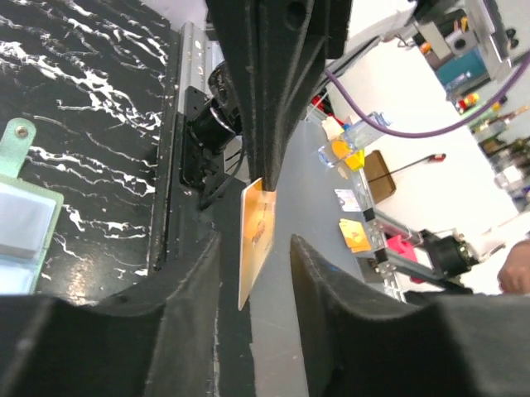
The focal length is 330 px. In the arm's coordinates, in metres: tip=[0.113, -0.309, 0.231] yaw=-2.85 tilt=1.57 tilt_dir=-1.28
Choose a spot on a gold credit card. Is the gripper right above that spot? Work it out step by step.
Gold credit card: pixel (258, 203)
Where the gripper would land: (254, 240)
Offset right in the image ≈ -0.004 m
Offset up in the image ≈ 0.016 m
Image right, in the arm's axes = (cos(yaw), sin(yaw)) = (cos(-2.85), sin(-2.85)) = (-0.958, -0.287)
Image up, in the arm's axes = (-sin(yaw), cos(yaw)) = (0.287, -0.958)
Move = offset right × image right + offset up × image up = -0.004 × (-0.958, -0.287) + 0.016 × (0.287, -0.958) = (0.008, -0.014) m
Target = tip + move = (0.113, -0.309) + (0.008, -0.014) = (0.121, -0.323) m
Length of the move = √(0.008² + (-0.014)²) = 0.016 m
Lined up (within 0.02 m)? 0.016 < 0.02, so yes
